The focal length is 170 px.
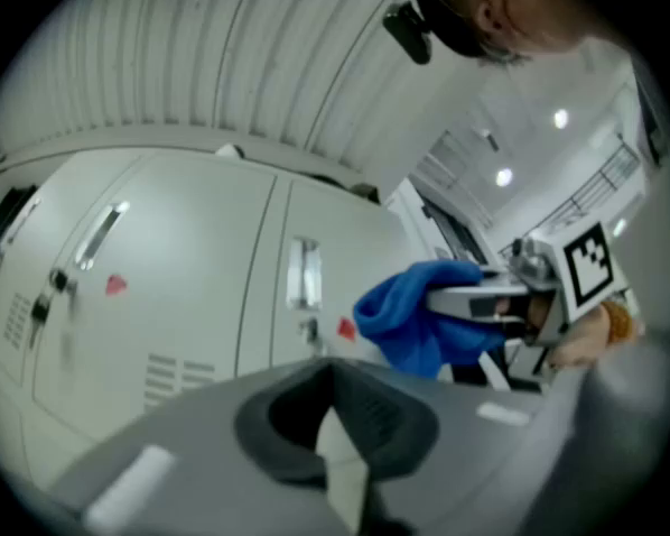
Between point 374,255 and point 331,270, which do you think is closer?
point 331,270

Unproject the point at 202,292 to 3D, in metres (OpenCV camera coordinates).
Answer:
(-0.133, 0.023, 0.142)

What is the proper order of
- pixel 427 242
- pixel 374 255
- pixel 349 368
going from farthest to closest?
pixel 427 242
pixel 374 255
pixel 349 368

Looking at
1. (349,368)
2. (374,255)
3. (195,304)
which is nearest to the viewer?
(349,368)

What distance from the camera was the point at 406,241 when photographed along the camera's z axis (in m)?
0.367

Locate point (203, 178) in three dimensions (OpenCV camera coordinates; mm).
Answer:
(-211, -147, 214)

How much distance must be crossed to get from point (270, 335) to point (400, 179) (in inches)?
55.62

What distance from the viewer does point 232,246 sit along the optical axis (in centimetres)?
18.3

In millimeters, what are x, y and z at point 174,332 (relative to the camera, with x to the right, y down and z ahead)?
(-146, 58, 111)

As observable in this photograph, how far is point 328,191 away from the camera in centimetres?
33.8

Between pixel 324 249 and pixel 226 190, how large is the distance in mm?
181

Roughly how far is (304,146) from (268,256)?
1356mm

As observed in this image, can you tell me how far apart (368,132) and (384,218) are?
117.6 cm

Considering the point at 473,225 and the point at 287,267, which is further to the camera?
the point at 473,225

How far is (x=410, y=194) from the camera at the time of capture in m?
2.247

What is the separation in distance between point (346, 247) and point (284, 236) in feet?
0.326

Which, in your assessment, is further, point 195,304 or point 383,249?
point 383,249

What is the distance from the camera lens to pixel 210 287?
148 mm

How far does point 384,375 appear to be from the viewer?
78 mm

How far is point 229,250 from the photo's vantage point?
0.178 m

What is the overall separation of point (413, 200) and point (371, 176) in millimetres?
1233

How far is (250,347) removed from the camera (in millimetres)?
138

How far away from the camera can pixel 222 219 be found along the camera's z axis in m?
0.194
